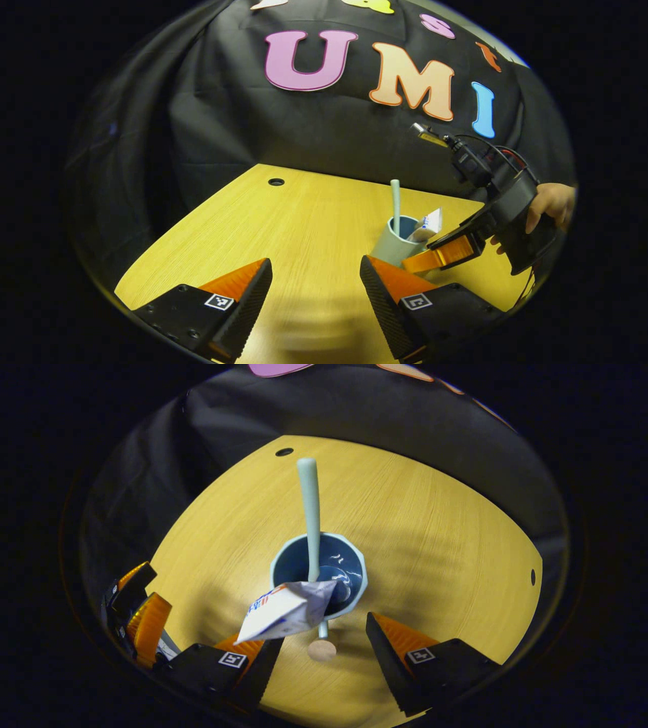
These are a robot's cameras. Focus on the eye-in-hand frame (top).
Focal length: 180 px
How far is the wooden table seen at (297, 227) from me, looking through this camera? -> 13.5 inches.
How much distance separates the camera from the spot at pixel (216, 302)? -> 2.2 inches.
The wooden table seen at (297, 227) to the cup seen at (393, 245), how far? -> 7.7 inches.
